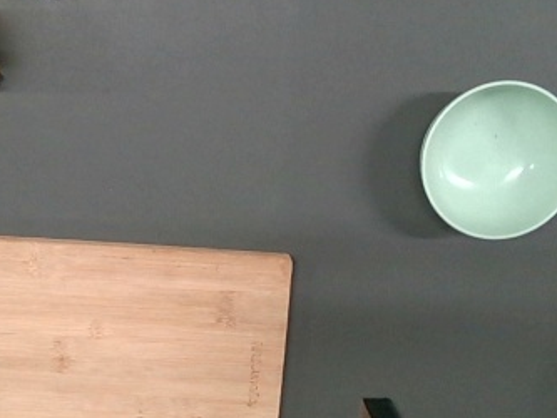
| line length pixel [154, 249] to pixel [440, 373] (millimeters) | 308 |
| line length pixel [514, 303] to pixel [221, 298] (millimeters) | 284 |
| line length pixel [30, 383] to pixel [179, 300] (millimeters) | 170 |
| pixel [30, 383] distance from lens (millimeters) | 611 |
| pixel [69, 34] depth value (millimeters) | 555 |
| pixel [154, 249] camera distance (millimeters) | 595 |
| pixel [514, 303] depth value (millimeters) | 651 |
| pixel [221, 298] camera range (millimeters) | 607 |
